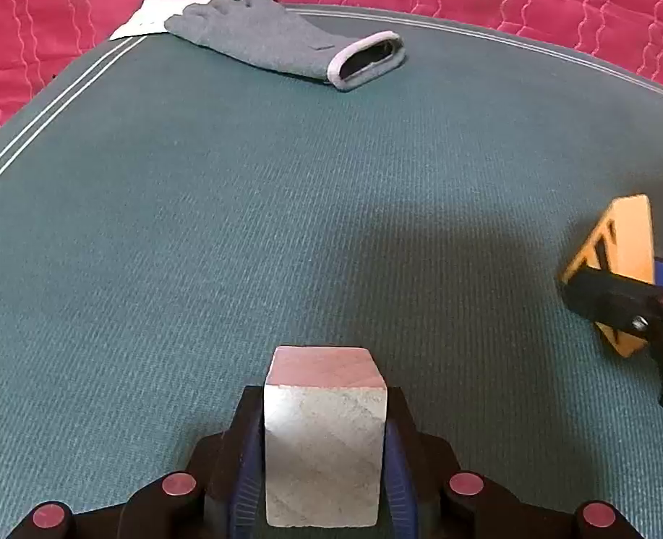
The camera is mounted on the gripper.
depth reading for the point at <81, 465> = 10.9 centimeters
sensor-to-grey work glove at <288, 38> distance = 28.6 centimeters
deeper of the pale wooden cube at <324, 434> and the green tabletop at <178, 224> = the green tabletop
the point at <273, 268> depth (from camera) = 16.6 centimeters
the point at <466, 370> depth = 14.2 centimeters
